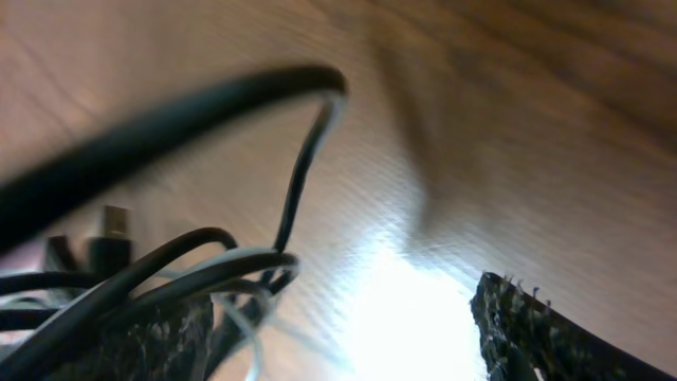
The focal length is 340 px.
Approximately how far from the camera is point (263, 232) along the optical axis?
0.823 feet

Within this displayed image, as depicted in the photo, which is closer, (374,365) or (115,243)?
(374,365)

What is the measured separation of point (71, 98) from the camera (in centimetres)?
43.6

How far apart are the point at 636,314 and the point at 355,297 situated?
0.430 feet

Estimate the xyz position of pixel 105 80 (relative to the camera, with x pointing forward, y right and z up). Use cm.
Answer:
(38.0, -25.7, 12.1)

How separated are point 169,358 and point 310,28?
0.197 m

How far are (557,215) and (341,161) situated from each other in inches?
4.53

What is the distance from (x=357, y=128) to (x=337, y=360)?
0.147m

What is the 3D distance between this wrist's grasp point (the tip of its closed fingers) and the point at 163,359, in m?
0.043

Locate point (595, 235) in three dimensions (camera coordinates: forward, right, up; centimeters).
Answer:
(14.1, 10.7, -1.9)

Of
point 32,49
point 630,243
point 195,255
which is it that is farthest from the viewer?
point 32,49

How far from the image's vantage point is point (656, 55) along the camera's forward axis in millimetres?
127

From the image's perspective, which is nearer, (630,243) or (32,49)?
(630,243)

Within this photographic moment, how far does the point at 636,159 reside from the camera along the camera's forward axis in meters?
0.132

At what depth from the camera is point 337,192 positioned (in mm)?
211

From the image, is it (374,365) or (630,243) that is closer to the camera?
(630,243)

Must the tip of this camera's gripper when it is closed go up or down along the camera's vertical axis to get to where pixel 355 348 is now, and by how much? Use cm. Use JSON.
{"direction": "down", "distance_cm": 6.4}

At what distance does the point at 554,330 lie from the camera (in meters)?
0.071

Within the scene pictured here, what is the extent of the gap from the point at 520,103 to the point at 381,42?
0.080 meters

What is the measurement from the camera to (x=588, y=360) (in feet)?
0.203

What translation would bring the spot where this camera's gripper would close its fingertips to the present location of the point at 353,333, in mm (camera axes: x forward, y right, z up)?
(116, 12, -54)

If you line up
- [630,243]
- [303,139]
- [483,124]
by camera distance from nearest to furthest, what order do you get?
[630,243]
[483,124]
[303,139]

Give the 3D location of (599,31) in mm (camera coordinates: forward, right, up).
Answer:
(136, 105, 63)

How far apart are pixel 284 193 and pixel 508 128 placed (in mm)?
143

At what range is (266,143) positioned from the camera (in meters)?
0.244

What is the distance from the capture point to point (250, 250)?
10.08 inches

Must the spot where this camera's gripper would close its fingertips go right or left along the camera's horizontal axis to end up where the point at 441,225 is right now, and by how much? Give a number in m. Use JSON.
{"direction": "right", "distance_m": 0.055}
